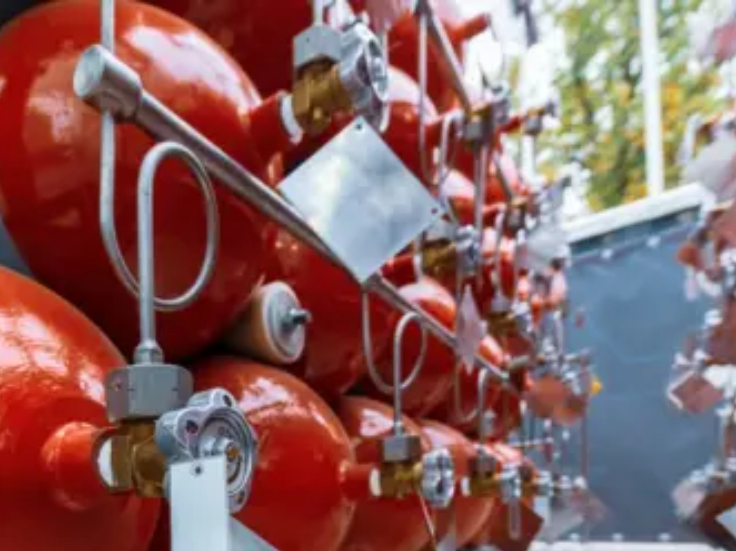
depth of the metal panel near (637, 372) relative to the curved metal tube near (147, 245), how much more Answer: That's about 3.38 m.
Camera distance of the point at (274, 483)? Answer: 1.67 m from the camera.
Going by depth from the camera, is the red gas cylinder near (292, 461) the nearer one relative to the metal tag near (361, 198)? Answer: Nope
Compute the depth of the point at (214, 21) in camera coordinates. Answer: I'd estimate 1.81 m.
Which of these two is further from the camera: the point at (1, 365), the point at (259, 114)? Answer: I think the point at (259, 114).
